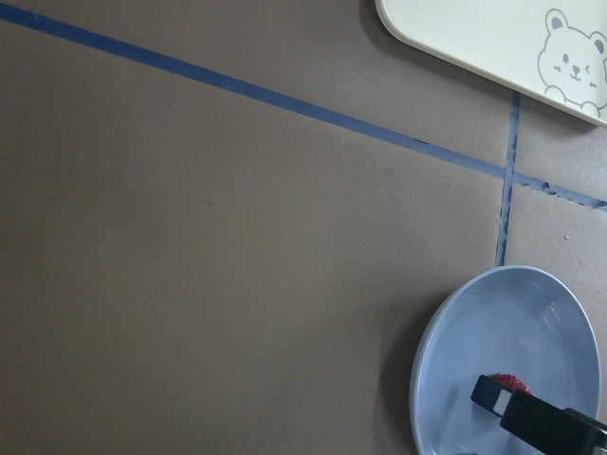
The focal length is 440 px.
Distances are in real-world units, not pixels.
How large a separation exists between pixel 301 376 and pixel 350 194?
136 mm

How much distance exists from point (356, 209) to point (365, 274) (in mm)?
50

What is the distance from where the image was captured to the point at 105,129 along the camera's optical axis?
10.51 inches

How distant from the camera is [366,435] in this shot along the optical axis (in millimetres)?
324

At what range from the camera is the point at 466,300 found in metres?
0.353

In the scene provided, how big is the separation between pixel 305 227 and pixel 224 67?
0.402 feet

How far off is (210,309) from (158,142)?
11.1 centimetres

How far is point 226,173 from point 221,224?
34 millimetres

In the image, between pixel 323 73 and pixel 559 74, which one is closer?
pixel 323 73

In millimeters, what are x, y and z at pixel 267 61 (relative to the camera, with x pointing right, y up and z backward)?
(-25, 119, -310)

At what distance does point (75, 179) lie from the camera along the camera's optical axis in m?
0.259

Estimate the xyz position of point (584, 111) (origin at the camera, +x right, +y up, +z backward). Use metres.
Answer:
(0.275, 0.116, -0.430)

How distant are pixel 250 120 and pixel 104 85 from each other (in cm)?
9.2

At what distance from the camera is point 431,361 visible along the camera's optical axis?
1.125 feet

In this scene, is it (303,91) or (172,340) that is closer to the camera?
(172,340)

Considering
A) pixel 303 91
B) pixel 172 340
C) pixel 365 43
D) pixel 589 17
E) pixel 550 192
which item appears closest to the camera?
pixel 172 340

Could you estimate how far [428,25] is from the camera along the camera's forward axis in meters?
0.361

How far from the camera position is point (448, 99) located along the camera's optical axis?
1.215 feet

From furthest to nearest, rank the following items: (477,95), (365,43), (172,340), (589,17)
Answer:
(589,17)
(477,95)
(365,43)
(172,340)

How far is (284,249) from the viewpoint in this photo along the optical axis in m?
0.307

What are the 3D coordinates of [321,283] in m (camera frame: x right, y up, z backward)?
(0.012, -0.039, -0.317)

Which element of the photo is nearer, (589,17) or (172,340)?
(172,340)

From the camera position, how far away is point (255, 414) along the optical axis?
0.294 m
